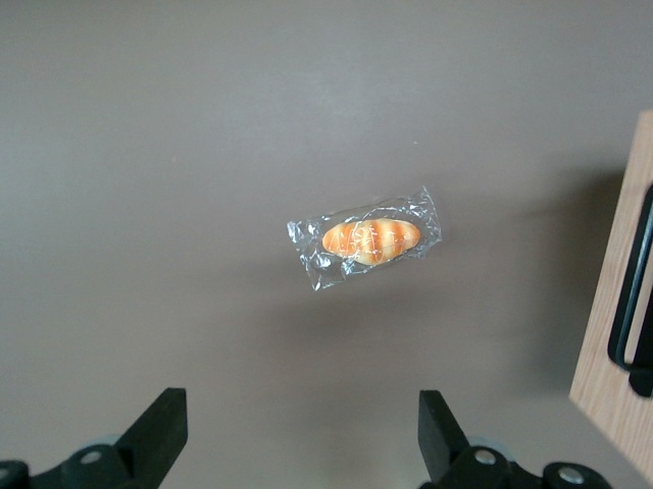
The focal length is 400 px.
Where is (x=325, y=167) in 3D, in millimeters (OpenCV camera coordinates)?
(-5, -113, 544)

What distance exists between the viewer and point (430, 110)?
0.527 m

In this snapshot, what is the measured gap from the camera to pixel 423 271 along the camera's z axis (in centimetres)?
57.3

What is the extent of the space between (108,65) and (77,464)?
56.4cm

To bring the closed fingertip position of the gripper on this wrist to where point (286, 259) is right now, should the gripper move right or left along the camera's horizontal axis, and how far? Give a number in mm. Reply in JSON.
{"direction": "left", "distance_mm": 50}

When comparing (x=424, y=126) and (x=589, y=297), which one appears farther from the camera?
(x=589, y=297)

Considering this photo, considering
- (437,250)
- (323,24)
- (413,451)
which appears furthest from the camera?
(413,451)

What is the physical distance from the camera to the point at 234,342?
0.596 metres

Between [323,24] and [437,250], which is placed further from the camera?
[437,250]

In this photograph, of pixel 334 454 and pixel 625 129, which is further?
pixel 334 454

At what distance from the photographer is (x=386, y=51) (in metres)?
0.513

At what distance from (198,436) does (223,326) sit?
0.644ft

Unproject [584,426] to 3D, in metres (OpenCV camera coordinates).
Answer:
(0.402, 0.279, 0.621)

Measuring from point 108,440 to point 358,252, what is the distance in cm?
47.8

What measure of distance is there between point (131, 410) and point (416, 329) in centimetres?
46.5

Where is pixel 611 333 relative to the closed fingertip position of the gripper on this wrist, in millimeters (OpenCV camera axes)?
(271, 25, 197)

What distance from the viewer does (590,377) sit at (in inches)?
16.18

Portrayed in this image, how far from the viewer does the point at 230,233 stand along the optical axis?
565mm

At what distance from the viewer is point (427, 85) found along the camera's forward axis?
1.707 ft

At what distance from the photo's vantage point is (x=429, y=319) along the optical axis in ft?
1.925

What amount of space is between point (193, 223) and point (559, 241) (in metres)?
0.523

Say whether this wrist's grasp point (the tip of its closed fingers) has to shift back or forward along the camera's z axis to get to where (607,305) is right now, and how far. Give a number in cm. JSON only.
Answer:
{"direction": "forward", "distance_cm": 23.4}

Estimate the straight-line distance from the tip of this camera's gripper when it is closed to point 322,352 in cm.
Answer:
44.6

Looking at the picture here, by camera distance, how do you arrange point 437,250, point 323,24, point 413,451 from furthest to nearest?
point 413,451
point 437,250
point 323,24

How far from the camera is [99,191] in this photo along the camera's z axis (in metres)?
0.554

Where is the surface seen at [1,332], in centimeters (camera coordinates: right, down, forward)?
(-49.9, 12.6, 59.9)

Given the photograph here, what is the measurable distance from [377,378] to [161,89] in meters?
0.514
